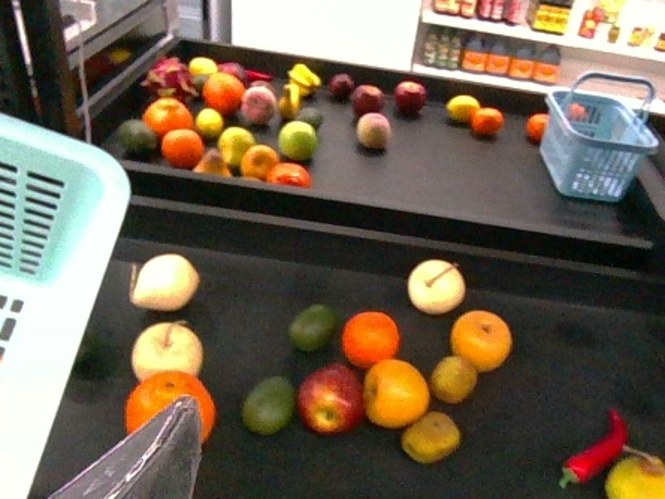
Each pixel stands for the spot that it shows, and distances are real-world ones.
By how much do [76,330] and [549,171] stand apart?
1284 millimetres

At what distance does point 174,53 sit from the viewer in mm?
1712

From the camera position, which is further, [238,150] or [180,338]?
[238,150]

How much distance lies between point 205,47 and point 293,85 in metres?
0.324

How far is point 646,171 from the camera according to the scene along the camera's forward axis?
4.408ft

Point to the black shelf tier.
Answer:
(538, 414)

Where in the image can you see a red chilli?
[597, 448]

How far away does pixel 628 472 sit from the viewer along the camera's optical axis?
2.126 feet

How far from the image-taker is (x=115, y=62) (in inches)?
58.84

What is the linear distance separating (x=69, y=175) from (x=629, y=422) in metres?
0.748

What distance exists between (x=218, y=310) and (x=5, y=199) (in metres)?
0.442

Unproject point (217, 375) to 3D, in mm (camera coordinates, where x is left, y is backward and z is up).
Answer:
(150, -791, -167)

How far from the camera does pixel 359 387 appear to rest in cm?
72.5

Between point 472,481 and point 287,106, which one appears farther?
point 287,106

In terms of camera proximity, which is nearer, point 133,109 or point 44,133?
point 44,133

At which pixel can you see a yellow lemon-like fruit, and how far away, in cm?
[640, 489], 63.0 cm

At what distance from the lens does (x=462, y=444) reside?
2.391 ft

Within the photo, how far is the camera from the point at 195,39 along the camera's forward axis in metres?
1.749

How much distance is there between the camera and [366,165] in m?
1.360

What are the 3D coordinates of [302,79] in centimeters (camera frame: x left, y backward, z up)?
(7.8, -166.6, 46.0)
